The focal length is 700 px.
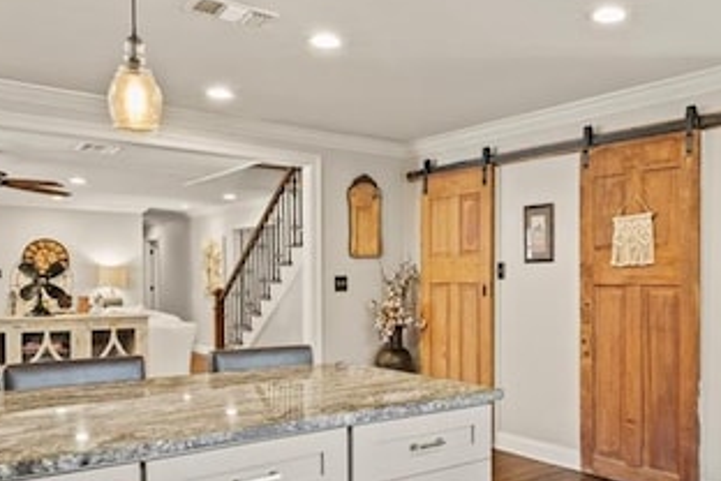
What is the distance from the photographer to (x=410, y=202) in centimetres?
600

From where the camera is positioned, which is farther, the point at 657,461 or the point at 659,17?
the point at 657,461

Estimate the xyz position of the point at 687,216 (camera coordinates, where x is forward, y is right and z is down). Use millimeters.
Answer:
(3780, 1897, -143)

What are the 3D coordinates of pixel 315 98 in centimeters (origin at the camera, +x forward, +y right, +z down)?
(458, -25, -89)

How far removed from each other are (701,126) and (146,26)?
290 cm

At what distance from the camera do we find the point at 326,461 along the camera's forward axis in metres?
2.03

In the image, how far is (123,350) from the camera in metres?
7.61

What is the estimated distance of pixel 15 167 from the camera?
876 centimetres

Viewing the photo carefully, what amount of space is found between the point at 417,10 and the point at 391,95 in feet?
4.71

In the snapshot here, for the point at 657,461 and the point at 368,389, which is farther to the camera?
the point at 657,461

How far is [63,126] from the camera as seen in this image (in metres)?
4.69

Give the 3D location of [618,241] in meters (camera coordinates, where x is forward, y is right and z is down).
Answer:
(4.17, 1.63, 0.01)

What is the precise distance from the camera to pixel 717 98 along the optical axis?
12.0 feet

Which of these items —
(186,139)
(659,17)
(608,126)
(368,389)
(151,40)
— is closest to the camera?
(368,389)

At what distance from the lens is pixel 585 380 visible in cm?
438

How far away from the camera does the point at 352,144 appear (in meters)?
5.71

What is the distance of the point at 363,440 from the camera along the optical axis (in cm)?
209

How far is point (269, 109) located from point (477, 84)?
5.01ft

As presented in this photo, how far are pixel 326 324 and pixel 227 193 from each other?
513 cm

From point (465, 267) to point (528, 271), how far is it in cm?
64

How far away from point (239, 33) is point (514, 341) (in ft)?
9.29

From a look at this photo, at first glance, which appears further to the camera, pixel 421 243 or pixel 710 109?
pixel 421 243

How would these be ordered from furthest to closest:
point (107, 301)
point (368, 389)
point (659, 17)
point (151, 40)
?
point (107, 301) > point (151, 40) > point (659, 17) > point (368, 389)
